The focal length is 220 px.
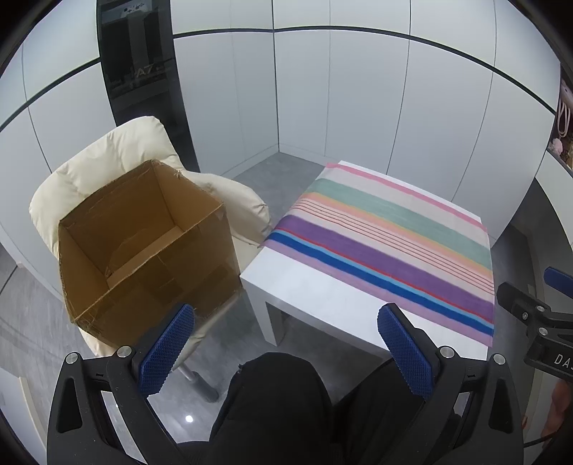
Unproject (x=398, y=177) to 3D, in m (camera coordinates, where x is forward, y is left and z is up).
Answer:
(1.276, -0.747, 0.426)

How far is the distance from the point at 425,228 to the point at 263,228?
416mm

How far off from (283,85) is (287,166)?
617 millimetres

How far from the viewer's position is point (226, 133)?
124.8 centimetres

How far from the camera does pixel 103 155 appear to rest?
444 millimetres

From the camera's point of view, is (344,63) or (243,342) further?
(344,63)

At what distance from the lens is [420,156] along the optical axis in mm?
1074

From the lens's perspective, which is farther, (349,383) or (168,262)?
(349,383)

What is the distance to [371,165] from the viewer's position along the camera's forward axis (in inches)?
52.40

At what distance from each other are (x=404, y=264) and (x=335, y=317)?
0.199 metres

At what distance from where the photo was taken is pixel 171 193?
0.438 metres

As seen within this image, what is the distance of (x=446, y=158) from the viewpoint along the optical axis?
3.122 feet

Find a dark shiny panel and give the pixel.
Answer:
(140, 72)

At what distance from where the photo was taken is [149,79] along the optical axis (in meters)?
0.752

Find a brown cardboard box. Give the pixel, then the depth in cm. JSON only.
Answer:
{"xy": [147, 247], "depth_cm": 51.1}

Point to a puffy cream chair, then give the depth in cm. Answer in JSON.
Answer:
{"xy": [107, 157], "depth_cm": 45.7}

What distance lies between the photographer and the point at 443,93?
0.727 metres

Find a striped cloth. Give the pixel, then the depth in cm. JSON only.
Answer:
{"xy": [387, 236], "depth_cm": 47.3}

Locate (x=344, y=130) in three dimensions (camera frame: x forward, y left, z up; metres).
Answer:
(1.279, -0.393, 0.728)

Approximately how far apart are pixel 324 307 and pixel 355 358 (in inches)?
18.06

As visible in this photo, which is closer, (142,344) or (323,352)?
(142,344)

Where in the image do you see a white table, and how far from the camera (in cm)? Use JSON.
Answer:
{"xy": [308, 290], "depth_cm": 39.4}
